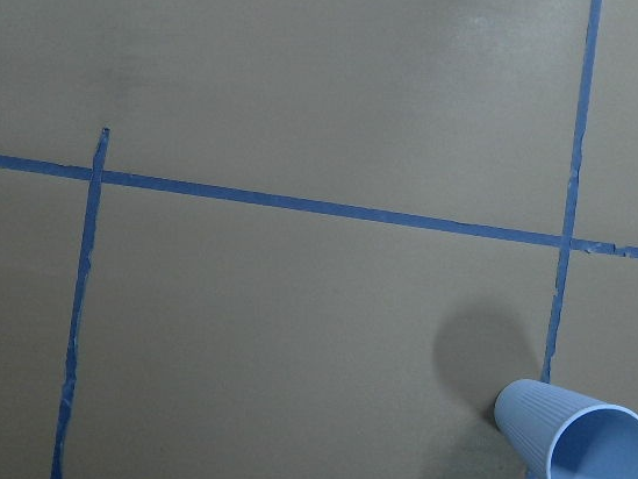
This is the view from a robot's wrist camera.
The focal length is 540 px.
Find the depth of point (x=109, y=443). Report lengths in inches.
about 17 in

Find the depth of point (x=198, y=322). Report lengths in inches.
about 17 in

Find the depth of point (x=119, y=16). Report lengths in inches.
about 17 in

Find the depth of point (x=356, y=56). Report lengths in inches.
about 18 in

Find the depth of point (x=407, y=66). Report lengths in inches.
about 18 in

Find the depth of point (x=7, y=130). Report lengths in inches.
about 16 in

